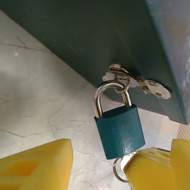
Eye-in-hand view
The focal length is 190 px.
How far must the fingertips go to be at the tin box near <113, 18>, in inches? Reply in plain English. -> approx 2.5 inches
Does the ray from the fingers go within 2 inches of the silver hasp near <154, 88>? -> Yes
How far forward until the jaws are level with the silver hasp near <154, 88>, in inches? Reply in plain English. -> Still 0.7 inches.
